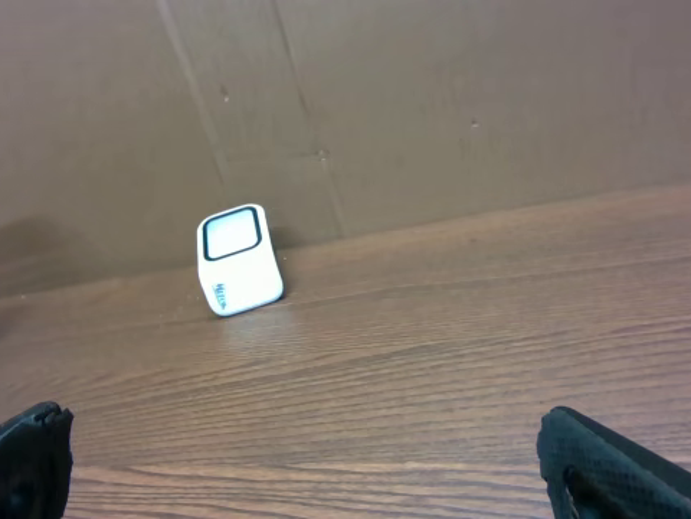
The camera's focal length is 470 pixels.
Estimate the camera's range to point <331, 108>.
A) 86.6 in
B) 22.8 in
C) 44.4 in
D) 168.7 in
B
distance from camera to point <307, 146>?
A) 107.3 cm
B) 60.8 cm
B
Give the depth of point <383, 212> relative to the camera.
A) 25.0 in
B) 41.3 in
A
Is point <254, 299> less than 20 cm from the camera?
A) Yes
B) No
B
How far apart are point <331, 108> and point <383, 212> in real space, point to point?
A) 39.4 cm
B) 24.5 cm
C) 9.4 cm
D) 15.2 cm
D
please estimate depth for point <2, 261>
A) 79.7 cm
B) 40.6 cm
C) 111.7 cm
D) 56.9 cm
A
